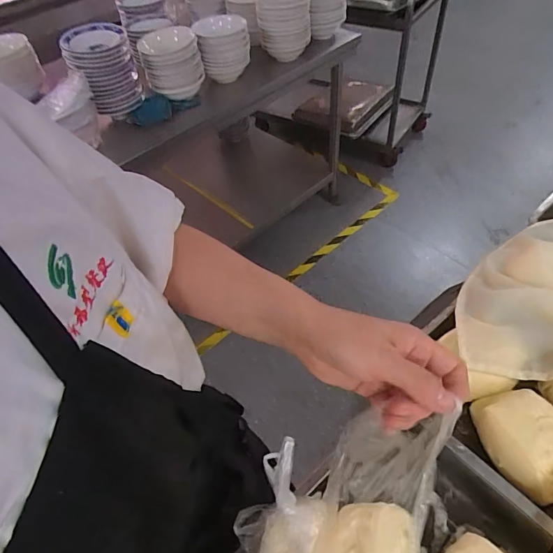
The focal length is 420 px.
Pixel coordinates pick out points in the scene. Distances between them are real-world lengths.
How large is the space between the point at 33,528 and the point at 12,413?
0.075 meters

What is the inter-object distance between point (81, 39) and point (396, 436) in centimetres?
133.1

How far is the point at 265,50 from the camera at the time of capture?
154.9 centimetres

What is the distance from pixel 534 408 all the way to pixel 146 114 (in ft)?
4.230

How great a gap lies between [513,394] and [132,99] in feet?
4.172

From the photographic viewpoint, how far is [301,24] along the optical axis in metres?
1.421

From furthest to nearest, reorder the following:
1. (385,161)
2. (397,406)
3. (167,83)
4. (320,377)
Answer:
(385,161)
(167,83)
(320,377)
(397,406)

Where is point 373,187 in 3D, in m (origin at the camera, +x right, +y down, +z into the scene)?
(0.531, -0.485, 2.296)

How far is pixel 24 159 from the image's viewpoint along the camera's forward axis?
0.774ft

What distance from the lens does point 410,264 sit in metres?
2.046

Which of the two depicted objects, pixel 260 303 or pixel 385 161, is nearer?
pixel 260 303

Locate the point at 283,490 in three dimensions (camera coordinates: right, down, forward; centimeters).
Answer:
(0.7, 19.1, 37.5)

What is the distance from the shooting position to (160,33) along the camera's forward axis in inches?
53.15

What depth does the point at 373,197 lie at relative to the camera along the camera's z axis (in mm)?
2277

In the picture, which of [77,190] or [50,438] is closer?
[50,438]

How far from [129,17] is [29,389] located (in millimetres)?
1699

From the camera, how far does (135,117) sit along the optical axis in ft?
4.338

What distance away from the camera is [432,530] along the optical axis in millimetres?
466

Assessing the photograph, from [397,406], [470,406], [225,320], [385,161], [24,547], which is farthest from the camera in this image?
[385,161]

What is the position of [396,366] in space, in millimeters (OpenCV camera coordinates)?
(89, 67, 313)

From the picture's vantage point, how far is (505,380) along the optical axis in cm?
51.7

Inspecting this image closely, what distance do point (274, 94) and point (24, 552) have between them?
1.598 meters

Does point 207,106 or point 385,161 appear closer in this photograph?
point 207,106
